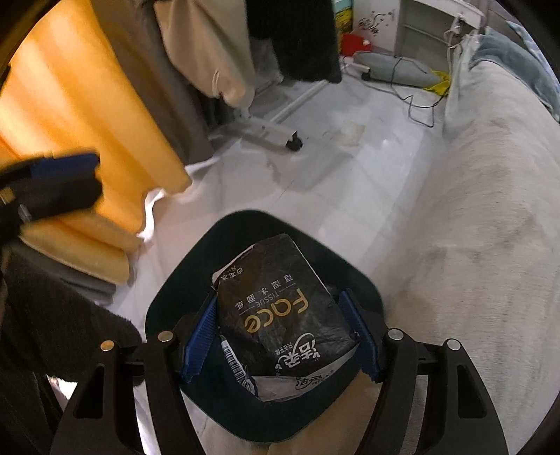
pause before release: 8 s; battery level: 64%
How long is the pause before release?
8 seconds
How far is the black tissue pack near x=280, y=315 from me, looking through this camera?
88 mm
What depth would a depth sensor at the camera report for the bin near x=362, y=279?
195 mm
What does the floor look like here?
It is a pale, whitish floor with a slight shine.
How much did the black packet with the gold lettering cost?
I can't tell what it cost from the photo.
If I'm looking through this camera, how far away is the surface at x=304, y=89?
755 mm
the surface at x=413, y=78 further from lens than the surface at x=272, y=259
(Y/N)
Y
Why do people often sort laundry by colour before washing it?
Sorting helps keep dye from dark or bright clothes from staining lighter ones.
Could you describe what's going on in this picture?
A gripper with dark fingers is positioned over a dark, rounded container that has a black packet with gold lettering in or above it. Pale fabric fills the right side, while yellow and dark fabrics hang on the left. Some assorted items and a cable lie on the floor further back.
